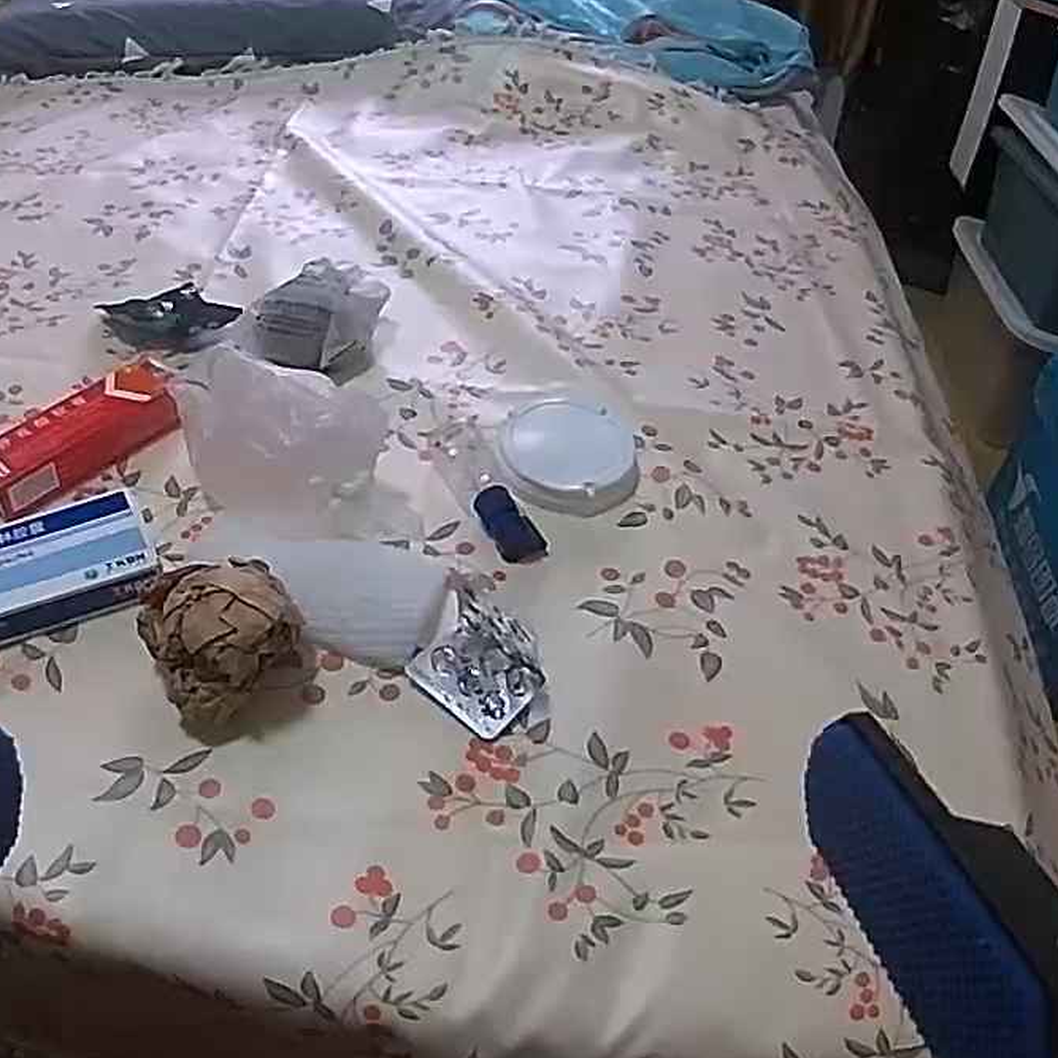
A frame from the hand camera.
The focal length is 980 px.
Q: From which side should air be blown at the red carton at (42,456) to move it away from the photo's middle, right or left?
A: right
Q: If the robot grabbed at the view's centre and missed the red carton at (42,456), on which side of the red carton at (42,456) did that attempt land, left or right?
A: right
